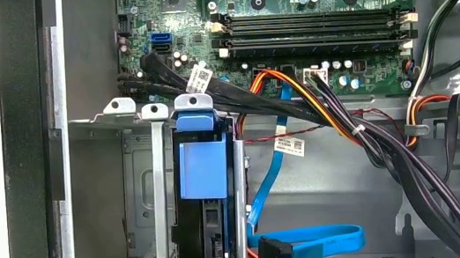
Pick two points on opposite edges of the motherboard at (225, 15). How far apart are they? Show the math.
Actual size ≈ 23.8 cm
Endpoints: (118, 15), (416, 15)
Size in pixels = 416 - 118 = 298 px
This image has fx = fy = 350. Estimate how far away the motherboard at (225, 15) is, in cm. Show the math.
Depth = focal length · actual size / size in pixels = 350 · 23.8 / 298 = 28.0 cm
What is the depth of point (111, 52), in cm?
28.1
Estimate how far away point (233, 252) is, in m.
0.17
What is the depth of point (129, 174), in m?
0.32
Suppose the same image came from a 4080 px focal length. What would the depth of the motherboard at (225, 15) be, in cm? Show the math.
Depth = focal length · actual size / size in pixels = 4080 · 23.8 / 298 = 325.9 cm
